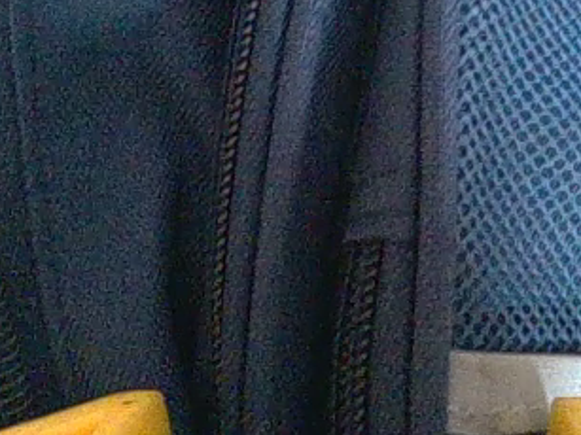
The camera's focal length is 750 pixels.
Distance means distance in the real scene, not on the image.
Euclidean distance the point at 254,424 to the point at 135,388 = 1.7cm.
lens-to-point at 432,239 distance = 8.6cm.
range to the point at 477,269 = 8.8cm.
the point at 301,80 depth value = 9.0cm.
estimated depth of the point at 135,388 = 10.1cm.
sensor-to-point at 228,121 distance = 9.4cm.
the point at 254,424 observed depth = 9.6cm.
